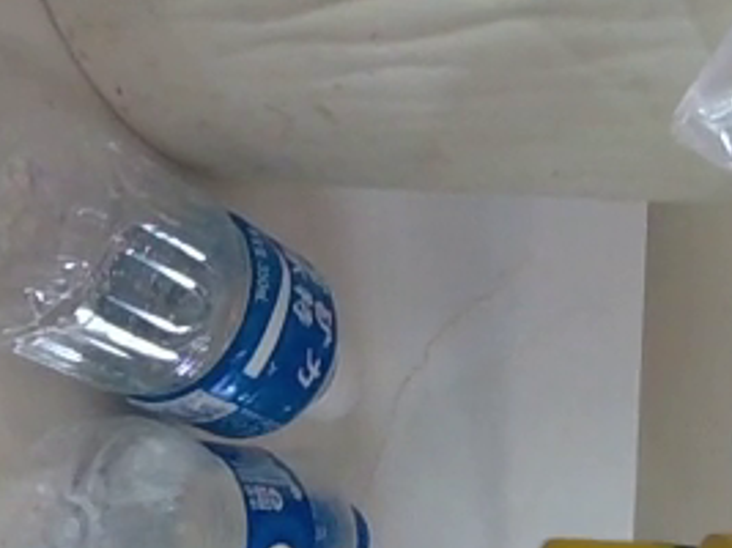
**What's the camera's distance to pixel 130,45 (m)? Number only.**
0.301

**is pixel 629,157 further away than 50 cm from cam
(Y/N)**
N

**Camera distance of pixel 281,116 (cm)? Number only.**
30.1

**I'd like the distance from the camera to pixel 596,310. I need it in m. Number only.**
0.665

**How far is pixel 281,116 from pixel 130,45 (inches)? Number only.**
1.9

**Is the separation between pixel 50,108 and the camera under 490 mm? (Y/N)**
Y

